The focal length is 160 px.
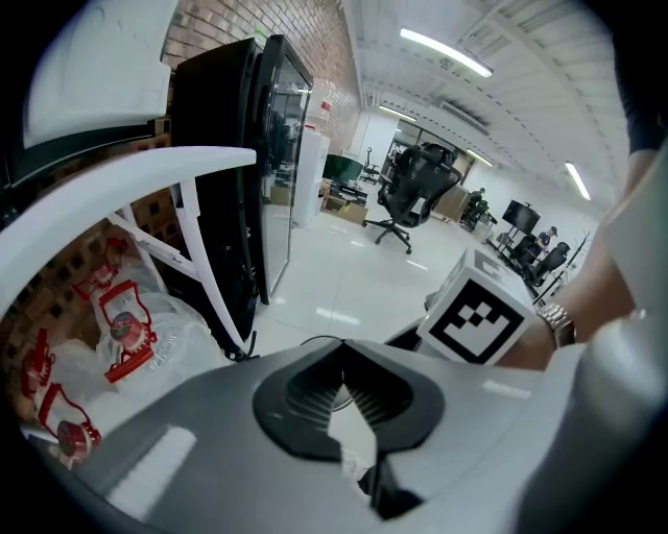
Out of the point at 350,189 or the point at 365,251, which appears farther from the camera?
the point at 350,189

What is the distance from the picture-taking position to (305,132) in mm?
1003

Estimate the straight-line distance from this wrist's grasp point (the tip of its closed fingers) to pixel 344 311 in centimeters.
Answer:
82.1

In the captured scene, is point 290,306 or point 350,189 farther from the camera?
point 350,189

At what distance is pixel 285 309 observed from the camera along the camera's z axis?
0.802m

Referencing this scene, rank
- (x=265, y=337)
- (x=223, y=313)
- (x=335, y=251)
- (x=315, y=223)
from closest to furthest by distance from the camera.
(x=223, y=313)
(x=265, y=337)
(x=335, y=251)
(x=315, y=223)

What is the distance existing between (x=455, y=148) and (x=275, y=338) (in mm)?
6499

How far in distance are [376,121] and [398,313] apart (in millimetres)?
5350

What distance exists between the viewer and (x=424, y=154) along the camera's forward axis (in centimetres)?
99.8

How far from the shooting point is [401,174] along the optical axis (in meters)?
1.297

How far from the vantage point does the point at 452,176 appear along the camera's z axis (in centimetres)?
104.2

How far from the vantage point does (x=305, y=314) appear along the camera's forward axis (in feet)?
2.672

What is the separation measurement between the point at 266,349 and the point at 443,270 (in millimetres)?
1853

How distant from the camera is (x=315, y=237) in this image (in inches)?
55.87

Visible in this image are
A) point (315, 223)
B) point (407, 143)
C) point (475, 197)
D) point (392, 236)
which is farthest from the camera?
point (407, 143)

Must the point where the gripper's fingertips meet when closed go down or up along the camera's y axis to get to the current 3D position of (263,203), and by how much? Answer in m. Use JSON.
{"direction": "up", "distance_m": 0.250}

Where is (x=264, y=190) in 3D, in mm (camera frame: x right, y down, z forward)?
(-234, -235, 449)

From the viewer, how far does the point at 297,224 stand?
1.485 meters

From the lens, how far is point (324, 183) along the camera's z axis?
69.50 inches

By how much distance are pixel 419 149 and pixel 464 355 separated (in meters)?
1.475

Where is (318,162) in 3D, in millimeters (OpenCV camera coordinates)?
(-162, -862, 1195)

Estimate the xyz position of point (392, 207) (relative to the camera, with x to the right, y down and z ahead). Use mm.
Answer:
(531, -551, 1432)

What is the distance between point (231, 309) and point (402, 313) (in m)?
0.978

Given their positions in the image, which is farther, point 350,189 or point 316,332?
point 350,189

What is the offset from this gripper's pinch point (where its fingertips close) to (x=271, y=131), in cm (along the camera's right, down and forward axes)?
(-20.0, -43.7, 24.9)

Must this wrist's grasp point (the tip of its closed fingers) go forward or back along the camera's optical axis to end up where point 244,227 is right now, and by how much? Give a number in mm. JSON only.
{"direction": "forward", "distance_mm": 416}

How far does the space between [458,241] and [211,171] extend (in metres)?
3.762
